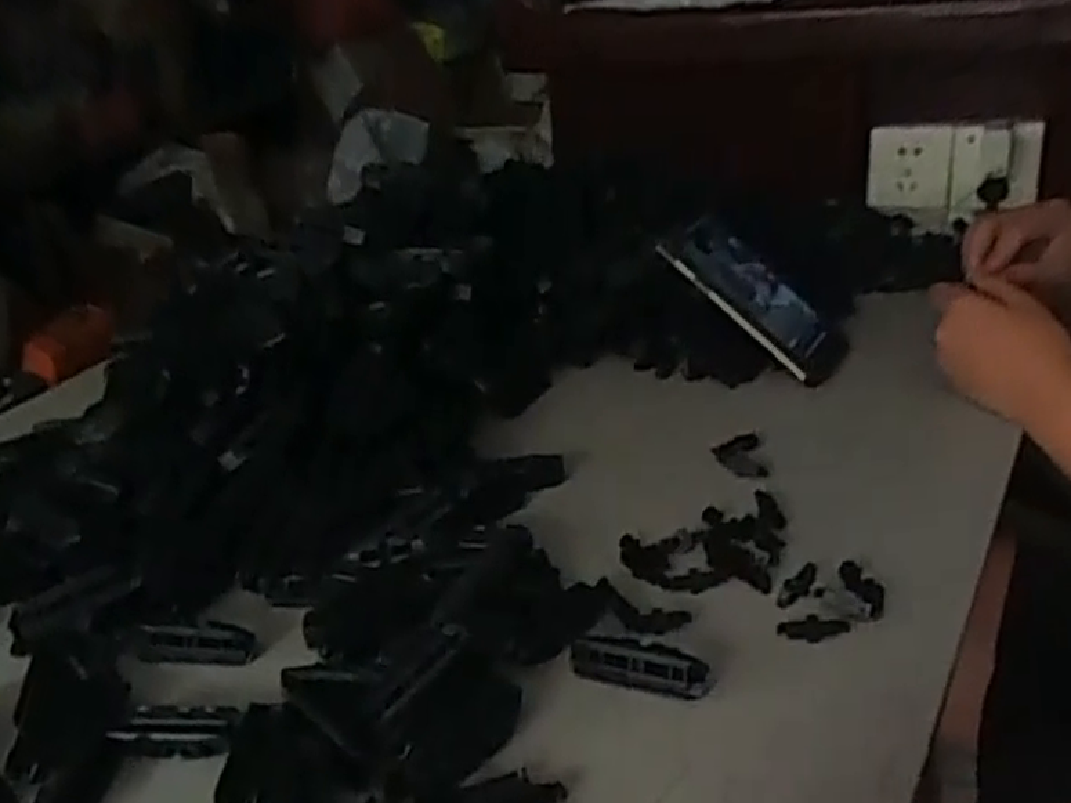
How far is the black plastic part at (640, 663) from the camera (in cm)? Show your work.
Edges: (569, 650), (710, 679)
Real span across the view ≈ 7.3 cm
Apparent span = √((710 − 569)² + (679 − 650)²) = 144 px
Focal length ≈ 990 px
Depth = focal length × real span / apparent span = 990 × 7.3 / 144 = 50.2 cm
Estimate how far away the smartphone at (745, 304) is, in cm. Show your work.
Edges: (678, 228), (835, 369)
Real span across the view ≈ 16.7 cm
Apparent span = √((835 − 678)² + (369 − 228)²) = 211 px
Depth = focal length × real span / apparent span = 990 × 16.7 / 211 = 78.4 cm
